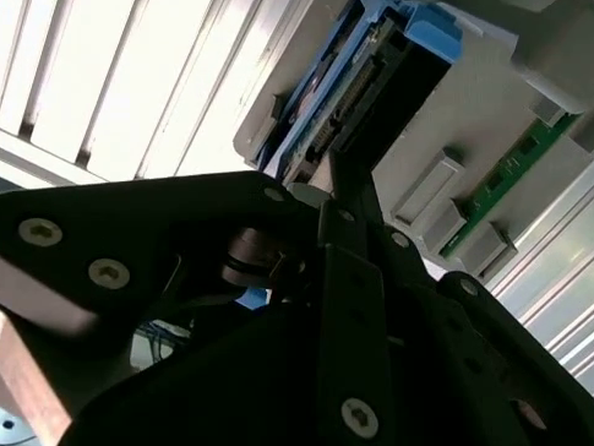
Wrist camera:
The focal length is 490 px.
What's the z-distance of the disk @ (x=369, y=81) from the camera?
About 0.147 m.
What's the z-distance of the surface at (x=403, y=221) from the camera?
About 0.330 m.
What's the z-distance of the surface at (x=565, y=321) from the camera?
About 0.392 m.
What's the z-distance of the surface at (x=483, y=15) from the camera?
About 0.202 m.
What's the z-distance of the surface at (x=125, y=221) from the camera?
About 0.089 m.
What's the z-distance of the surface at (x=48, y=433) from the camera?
About 0.070 m.
